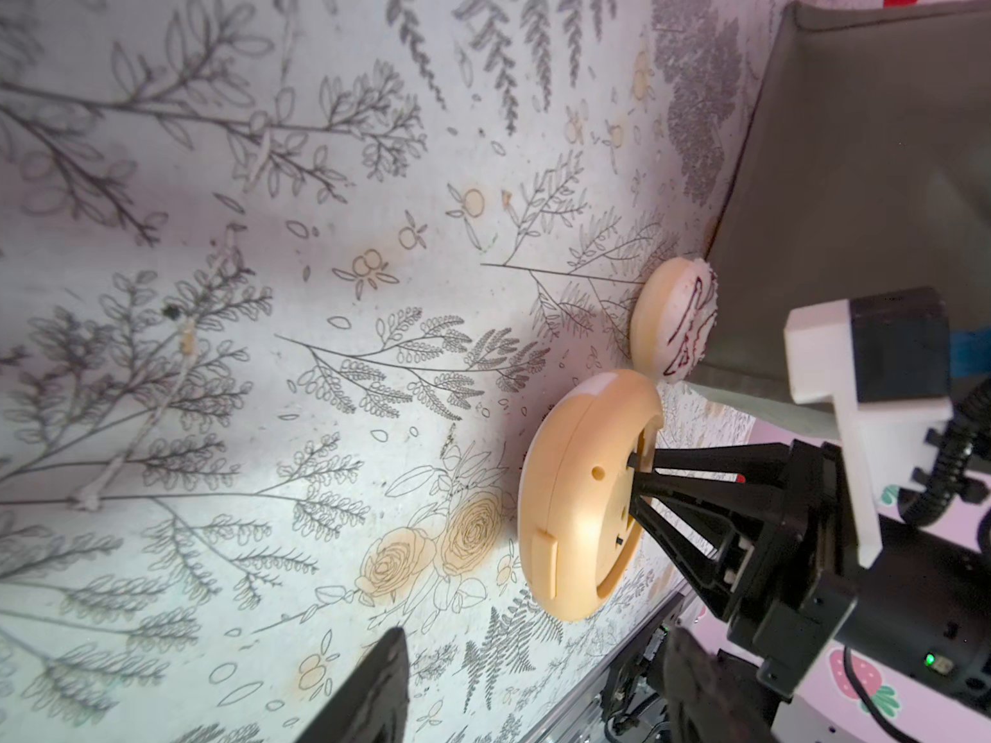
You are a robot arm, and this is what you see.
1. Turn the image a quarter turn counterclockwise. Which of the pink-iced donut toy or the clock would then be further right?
the clock
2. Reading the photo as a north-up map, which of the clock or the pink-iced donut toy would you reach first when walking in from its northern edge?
the pink-iced donut toy
